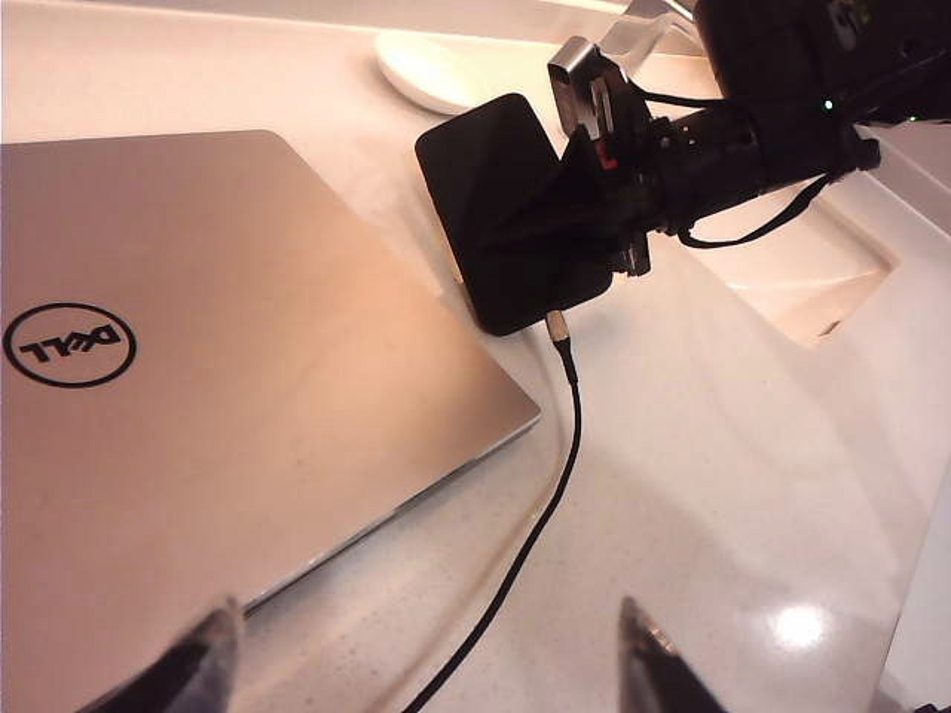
Listing the closed silver laptop @ column 195, row 373 and the black phone @ column 498, row 195 by position from left to right, someone accidentally reversed the order. Which ended up first, the black phone @ column 498, row 195 or the closed silver laptop @ column 195, row 373?
a) the closed silver laptop
b) the black phone
-> b
Splitting the image with a vertical line between the black phone @ column 498, row 195 and the closed silver laptop @ column 195, row 373, is the closed silver laptop @ column 195, row 373 in the right or left part?
a) left
b) right
-> a
If paint floods the photo upward from the bottom, does the black phone @ column 498, row 195 stay clear of it longer than the closed silver laptop @ column 195, row 373?
a) yes
b) no
-> a
